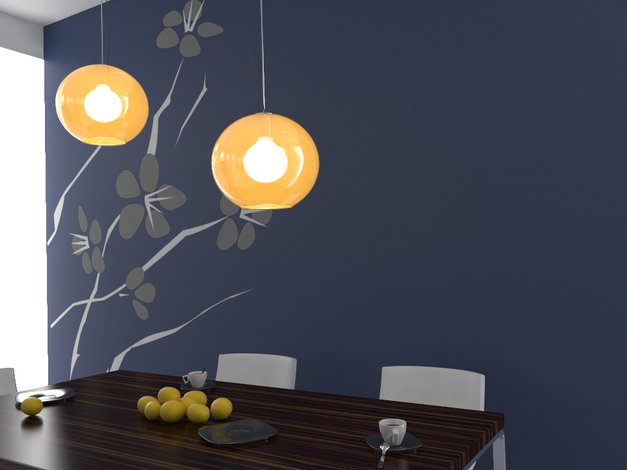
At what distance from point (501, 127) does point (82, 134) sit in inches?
80.2

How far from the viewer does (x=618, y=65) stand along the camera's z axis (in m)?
2.73

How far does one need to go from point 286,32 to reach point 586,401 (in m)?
2.77

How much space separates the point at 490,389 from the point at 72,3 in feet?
14.2

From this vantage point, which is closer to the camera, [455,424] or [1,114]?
[455,424]

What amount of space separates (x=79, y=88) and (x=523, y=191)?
2130 millimetres

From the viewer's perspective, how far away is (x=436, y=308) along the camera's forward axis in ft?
10.4

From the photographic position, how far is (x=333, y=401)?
228 centimetres

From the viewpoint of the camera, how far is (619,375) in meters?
2.70

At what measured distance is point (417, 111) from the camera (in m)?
3.27

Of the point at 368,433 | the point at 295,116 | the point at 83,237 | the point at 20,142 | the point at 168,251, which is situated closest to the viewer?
the point at 368,433

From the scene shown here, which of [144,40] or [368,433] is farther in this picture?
[144,40]

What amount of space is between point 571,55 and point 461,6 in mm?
658

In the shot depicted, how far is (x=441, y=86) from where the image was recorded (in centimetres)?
320

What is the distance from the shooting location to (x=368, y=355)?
11.2ft

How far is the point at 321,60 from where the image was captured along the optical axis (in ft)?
11.9

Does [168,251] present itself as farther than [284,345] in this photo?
Yes

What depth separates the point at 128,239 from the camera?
4.54 m

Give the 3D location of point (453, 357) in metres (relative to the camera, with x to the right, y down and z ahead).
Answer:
(0.76, 0.67, 3.13)

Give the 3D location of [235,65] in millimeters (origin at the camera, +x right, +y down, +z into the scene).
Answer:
(-538, -1168, 3989)

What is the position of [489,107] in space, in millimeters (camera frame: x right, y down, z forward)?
(933, -673, 3053)

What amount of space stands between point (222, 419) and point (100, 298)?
300cm

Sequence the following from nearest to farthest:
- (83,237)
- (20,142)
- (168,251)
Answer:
(168,251), (83,237), (20,142)
